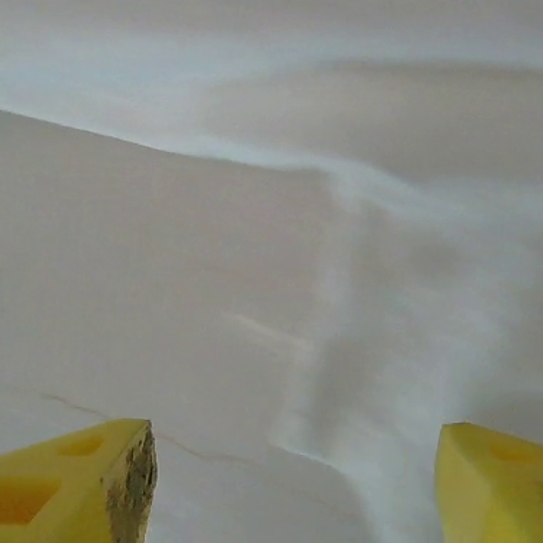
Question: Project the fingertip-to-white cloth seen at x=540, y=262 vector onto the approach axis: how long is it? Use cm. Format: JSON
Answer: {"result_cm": 4.9}

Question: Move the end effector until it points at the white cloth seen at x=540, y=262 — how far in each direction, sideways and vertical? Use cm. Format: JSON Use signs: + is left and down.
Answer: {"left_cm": -5.8, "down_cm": -0.9}

